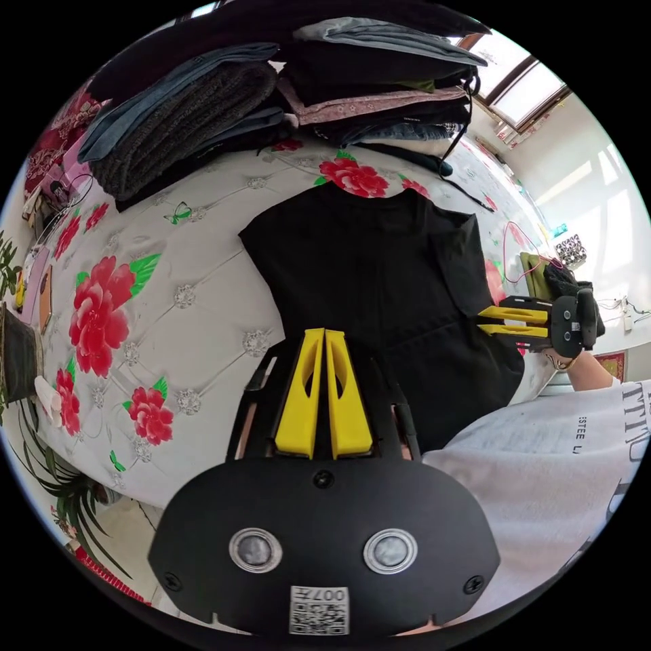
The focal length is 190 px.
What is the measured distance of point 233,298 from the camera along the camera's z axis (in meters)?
0.275

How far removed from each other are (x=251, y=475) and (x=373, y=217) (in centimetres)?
43.7

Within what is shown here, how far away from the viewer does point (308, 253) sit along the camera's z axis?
308 mm

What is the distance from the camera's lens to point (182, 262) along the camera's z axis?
10.28 inches

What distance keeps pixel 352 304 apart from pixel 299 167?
364 millimetres

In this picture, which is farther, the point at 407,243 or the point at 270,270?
the point at 407,243

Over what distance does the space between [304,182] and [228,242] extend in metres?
0.221

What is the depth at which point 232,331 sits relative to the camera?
267mm

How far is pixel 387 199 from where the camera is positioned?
38.2cm

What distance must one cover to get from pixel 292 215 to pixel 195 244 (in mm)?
184

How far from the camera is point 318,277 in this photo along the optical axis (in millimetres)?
307

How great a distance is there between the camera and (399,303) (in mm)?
331

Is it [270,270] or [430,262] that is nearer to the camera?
[270,270]

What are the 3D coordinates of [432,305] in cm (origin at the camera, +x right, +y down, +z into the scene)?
(21.1, -5.2, 34.7)

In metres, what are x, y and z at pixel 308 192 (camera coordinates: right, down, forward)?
(-0.038, -0.275, 0.319)

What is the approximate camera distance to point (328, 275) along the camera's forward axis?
31.1 cm

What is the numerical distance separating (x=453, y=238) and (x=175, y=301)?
2.045 ft

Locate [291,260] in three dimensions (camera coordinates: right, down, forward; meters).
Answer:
(-0.060, -0.118, 0.300)

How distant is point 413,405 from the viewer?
0.303 m

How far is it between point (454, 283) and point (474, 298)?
0.072m
